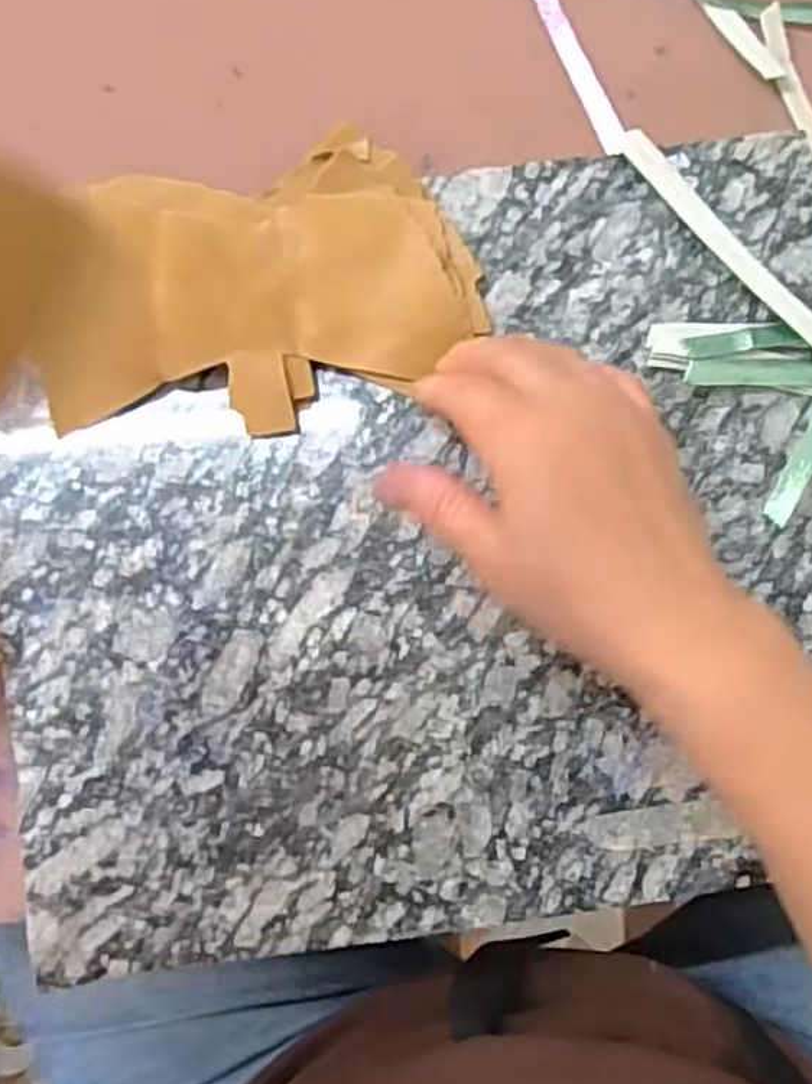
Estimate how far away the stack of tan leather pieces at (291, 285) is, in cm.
34.4
